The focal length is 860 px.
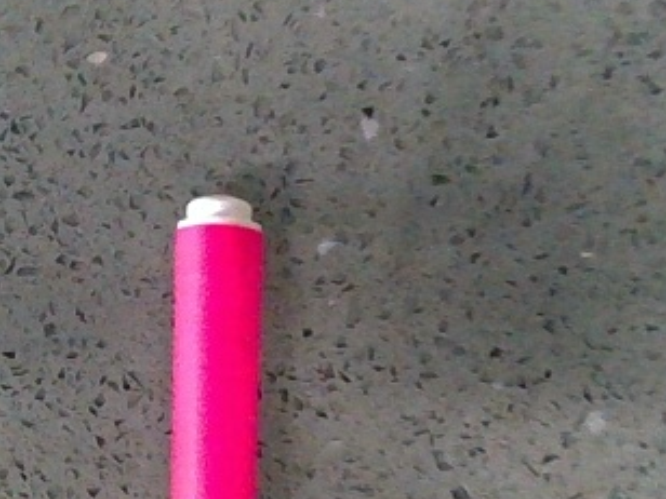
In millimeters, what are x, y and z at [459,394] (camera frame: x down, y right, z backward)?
(27, 23, -157)

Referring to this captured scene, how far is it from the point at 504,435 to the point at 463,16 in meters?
0.08

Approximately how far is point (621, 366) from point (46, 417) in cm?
10.7

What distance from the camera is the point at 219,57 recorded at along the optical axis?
167 millimetres

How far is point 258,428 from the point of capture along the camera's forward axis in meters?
0.16

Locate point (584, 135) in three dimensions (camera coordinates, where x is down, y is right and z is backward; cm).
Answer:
(-2.0, 4.5, -16.3)

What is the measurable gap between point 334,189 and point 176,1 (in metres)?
0.05

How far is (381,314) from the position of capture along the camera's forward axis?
6.28 inches

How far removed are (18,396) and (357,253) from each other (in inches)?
2.76

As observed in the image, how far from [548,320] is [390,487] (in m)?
0.04

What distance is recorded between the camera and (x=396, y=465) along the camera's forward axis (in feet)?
0.51

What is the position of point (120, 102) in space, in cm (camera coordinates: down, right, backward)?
(-2.8, -4.1, -16.7)

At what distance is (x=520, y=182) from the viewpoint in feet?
0.53

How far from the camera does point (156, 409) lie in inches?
6.24

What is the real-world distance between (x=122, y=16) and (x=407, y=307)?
7.8 centimetres

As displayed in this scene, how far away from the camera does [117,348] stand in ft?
0.53

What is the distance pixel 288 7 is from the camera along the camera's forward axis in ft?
0.55

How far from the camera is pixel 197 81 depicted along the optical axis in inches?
6.56
